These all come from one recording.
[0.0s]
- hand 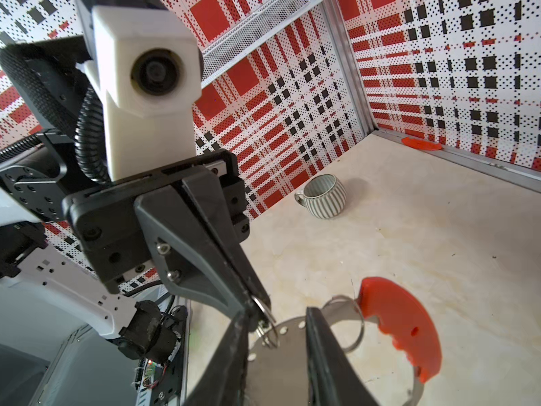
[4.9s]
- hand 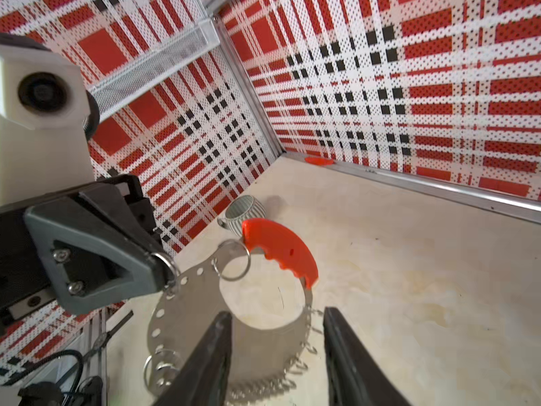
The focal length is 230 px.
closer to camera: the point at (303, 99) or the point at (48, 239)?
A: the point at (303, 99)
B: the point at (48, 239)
B
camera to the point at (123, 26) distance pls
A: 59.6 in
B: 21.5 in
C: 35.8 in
B
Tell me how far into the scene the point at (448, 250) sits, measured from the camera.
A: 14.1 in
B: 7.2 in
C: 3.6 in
A
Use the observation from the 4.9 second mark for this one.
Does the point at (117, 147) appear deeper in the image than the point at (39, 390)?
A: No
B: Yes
B
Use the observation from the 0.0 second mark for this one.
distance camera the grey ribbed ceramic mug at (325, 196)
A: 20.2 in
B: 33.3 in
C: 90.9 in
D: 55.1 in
A
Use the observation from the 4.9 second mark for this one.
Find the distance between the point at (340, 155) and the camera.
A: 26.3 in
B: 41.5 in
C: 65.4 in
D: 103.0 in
A
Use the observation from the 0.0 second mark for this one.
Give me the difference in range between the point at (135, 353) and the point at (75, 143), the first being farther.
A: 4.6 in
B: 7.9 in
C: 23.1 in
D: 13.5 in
D
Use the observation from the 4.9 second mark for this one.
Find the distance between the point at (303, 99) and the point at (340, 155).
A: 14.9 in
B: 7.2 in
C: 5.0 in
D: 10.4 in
B
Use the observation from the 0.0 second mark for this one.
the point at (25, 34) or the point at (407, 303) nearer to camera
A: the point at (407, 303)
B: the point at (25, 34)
A
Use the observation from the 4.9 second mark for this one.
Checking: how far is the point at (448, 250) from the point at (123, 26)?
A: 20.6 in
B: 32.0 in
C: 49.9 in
B
